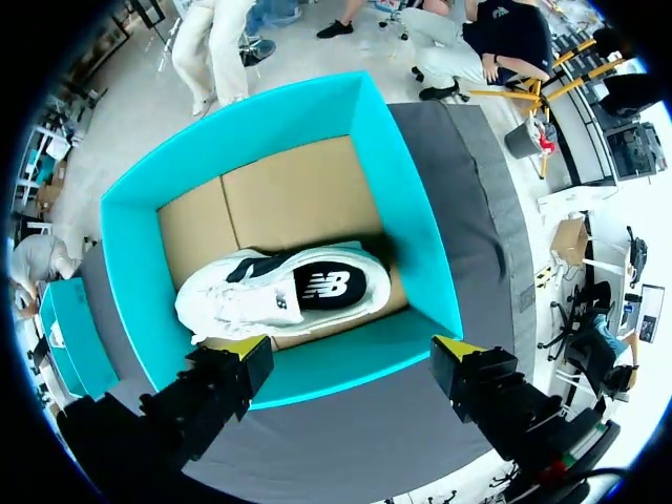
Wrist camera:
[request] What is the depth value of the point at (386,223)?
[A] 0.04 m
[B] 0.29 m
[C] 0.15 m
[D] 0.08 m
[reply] B
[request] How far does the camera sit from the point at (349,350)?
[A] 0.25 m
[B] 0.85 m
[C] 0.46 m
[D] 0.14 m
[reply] A
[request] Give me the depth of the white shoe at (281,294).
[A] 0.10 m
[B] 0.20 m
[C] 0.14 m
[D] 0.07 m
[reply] B
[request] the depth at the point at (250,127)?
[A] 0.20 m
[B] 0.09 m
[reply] A
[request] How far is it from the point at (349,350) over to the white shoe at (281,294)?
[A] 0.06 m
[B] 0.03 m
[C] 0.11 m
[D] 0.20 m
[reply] C
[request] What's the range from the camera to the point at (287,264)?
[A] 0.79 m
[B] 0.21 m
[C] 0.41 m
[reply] B
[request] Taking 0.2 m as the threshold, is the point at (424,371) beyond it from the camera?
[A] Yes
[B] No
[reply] A
